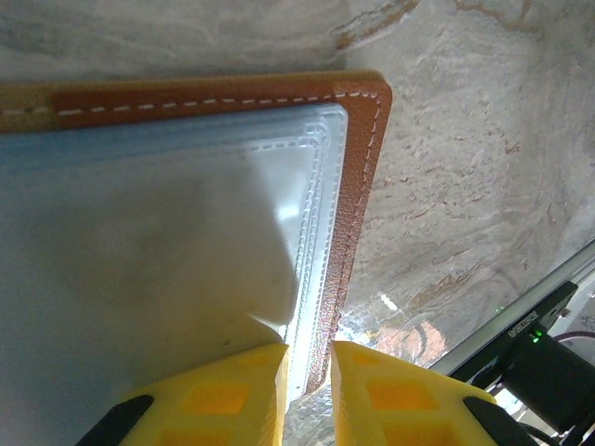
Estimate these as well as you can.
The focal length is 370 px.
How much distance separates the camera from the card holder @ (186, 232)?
6.3 centimetres
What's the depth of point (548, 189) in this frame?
18.3 centimetres
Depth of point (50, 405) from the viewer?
6.6 centimetres
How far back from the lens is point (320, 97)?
6.6 centimetres
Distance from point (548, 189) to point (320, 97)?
16.9 centimetres
